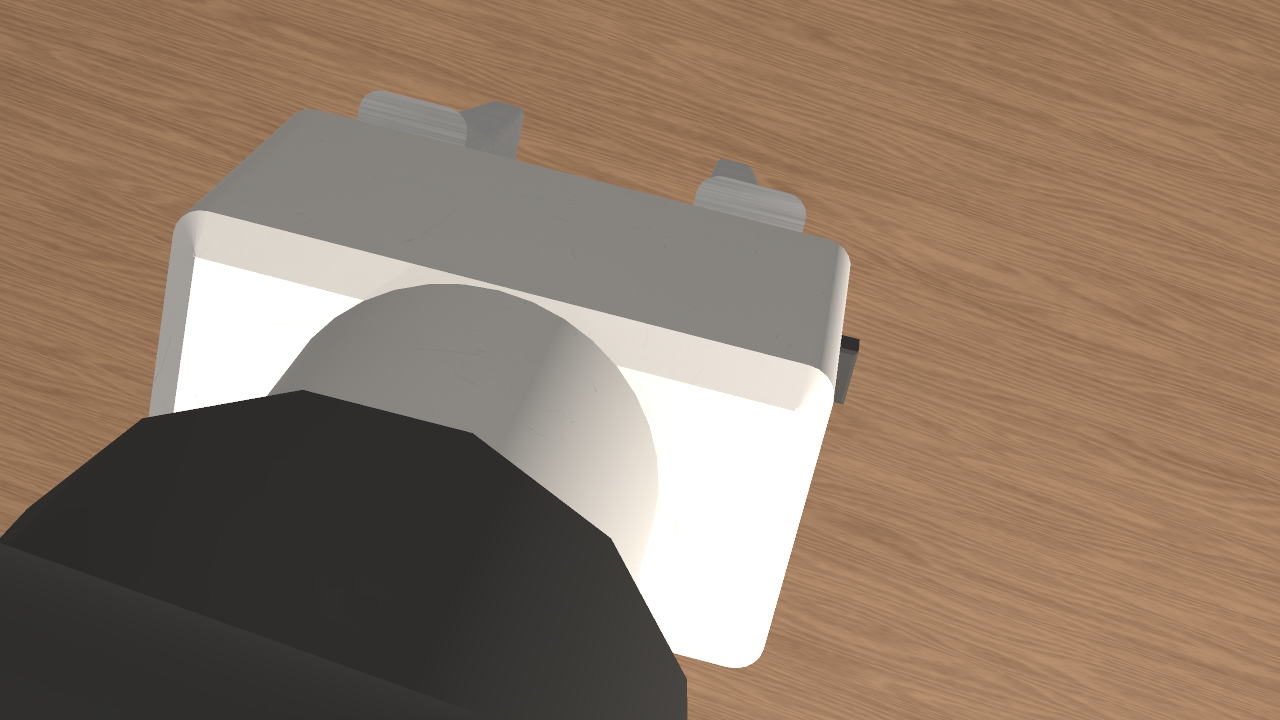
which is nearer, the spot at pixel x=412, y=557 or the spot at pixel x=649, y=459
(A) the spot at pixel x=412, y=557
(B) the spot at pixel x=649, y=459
(A) the spot at pixel x=412, y=557
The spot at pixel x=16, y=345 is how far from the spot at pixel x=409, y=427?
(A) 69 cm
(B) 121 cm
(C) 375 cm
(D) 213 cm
(B) 121 cm
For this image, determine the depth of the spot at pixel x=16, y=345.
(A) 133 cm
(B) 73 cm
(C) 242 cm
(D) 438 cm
(A) 133 cm
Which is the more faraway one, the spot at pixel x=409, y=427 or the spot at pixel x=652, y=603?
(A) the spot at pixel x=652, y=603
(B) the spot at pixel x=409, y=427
(A) the spot at pixel x=652, y=603
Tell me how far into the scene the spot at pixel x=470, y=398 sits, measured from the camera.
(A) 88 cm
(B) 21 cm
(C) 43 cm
(B) 21 cm
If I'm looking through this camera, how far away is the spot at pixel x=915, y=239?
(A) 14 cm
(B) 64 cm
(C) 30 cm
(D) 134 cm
(D) 134 cm
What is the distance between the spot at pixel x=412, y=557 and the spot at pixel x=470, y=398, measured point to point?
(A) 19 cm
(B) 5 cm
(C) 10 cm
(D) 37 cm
(B) 5 cm
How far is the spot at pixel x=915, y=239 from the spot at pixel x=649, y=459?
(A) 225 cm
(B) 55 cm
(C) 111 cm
(C) 111 cm
